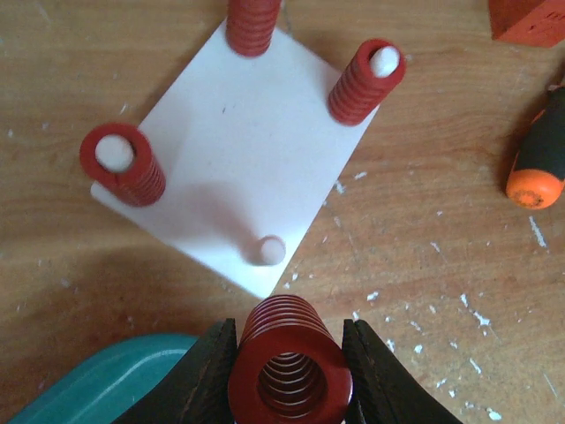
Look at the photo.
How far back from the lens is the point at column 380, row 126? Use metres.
0.259 m
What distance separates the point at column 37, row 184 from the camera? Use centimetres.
20.1 cm
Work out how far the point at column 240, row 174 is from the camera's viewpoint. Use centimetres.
21.4 cm
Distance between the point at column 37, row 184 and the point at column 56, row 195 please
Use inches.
0.5 in
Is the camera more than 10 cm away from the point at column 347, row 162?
yes
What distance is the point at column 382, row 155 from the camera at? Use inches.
10.1 in
